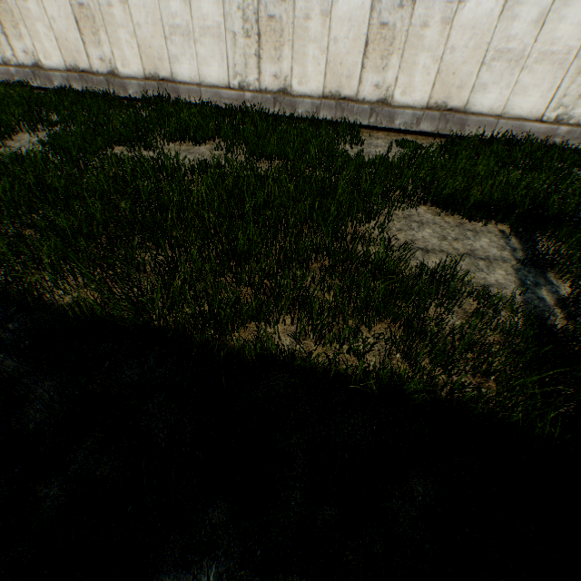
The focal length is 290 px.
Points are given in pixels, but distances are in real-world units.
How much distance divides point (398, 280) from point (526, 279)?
7.24ft

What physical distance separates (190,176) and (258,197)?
249 centimetres

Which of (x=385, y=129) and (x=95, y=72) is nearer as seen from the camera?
(x=385, y=129)

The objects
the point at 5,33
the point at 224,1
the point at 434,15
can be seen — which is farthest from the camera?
the point at 5,33

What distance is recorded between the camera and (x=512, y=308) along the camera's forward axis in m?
3.83

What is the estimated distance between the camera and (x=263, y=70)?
1065 cm

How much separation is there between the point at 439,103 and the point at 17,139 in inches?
518

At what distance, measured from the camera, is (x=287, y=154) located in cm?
749

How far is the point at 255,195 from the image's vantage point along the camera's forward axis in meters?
5.83

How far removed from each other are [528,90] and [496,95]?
0.89 m

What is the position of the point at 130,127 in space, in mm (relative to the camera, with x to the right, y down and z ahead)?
(-4706, -4785, 8531)

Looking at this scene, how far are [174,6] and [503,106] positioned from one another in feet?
38.5

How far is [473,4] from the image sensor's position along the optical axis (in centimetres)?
840

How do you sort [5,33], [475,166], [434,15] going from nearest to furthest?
[475,166] < [434,15] < [5,33]

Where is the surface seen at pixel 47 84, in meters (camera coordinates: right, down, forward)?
(-10.81, -9.16, 12.94)

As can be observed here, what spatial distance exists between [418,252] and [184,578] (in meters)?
4.88

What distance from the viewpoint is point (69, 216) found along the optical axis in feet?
15.8

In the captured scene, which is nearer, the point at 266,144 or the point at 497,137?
the point at 266,144

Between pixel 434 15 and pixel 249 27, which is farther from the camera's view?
pixel 249 27

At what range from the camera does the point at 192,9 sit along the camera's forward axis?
10023 mm

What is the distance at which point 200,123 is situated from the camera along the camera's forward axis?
939cm

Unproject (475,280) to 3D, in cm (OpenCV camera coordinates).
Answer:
(283, -16, 446)

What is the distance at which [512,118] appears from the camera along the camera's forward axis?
9.80 metres
